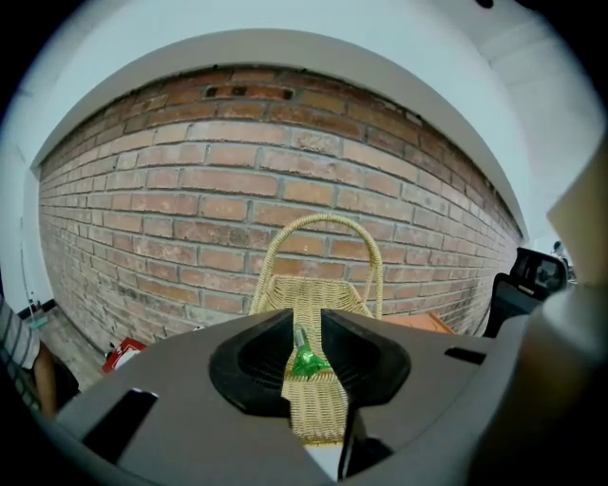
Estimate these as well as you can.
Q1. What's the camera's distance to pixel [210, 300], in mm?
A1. 313

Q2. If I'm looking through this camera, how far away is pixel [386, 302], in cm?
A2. 39.4

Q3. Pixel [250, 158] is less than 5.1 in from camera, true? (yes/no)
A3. No

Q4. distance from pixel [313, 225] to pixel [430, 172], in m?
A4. 0.412

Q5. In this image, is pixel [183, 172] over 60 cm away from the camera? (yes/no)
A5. No

